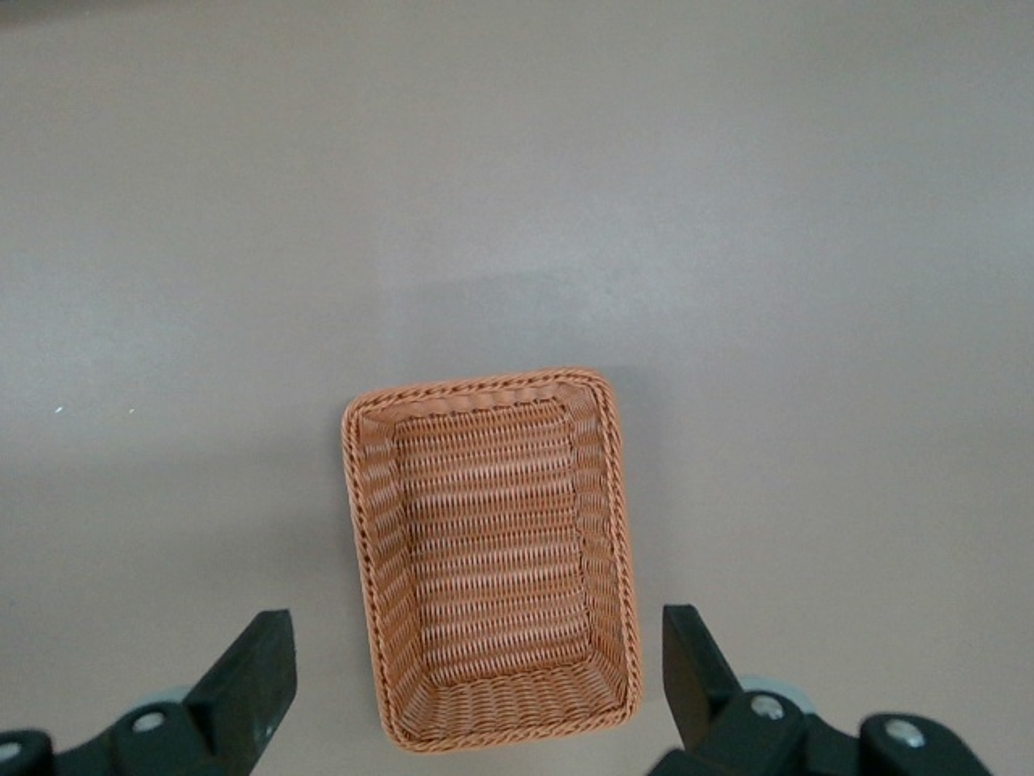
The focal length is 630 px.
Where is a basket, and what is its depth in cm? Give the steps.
Pixel: (487, 489)
Opposite edges: (474, 380), (515, 741)
Size in pixels = √((515 − 474)² + (741 − 380)²) = 363 px
True size ≈ 33.4 cm
Depth = focal length × true size / size in pixels = 630 × 33.4 / 363 = 58.0 cm
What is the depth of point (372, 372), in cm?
60.5
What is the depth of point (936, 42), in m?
0.597
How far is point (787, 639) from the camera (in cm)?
63.9
